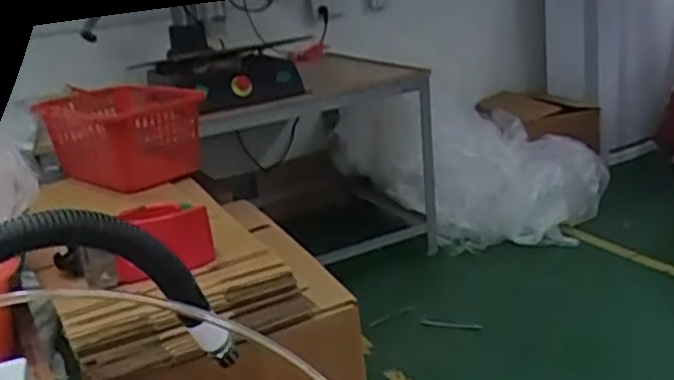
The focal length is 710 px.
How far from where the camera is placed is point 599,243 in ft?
8.553

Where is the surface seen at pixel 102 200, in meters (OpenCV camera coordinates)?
(-0.378, 0.017, 1.141)

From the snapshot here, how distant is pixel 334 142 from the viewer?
292.2cm

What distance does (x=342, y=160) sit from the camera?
294.3cm

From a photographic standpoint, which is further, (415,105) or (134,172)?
(415,105)

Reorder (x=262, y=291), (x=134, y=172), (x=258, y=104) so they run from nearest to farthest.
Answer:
(x=262, y=291)
(x=134, y=172)
(x=258, y=104)

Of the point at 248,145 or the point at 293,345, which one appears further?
the point at 248,145

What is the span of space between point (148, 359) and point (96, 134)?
1.726 feet

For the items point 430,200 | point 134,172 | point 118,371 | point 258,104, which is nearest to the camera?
point 118,371

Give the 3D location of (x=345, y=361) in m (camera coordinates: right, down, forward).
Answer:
(0.010, 0.207, 0.857)

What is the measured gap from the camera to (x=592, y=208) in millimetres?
2663

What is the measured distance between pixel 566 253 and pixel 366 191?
0.841 meters

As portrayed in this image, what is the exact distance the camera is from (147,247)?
22.71 inches

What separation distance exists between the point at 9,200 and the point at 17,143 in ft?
3.786

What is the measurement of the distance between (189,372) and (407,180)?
2.100 meters

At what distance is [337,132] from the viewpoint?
9.495 feet

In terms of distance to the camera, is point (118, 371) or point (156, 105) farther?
point (156, 105)

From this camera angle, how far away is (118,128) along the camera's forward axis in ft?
3.640

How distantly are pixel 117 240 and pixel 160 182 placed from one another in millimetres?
633

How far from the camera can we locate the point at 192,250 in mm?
868

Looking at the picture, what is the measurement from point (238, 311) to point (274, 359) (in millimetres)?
71

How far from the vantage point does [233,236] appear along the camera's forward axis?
0.951 metres

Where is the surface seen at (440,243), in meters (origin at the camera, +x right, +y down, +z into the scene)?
(0.385, 0.199, 2.637)
